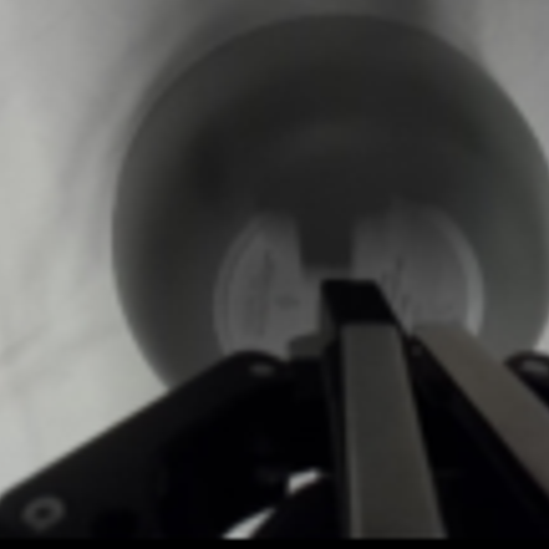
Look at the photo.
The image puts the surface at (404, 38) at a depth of 22 centimetres.
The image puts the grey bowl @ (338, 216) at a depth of 19 centimetres.
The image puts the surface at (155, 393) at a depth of 28 centimetres.
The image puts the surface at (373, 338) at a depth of 12 centimetres.
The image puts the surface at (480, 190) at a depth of 20 centimetres.
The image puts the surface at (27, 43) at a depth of 22 centimetres.
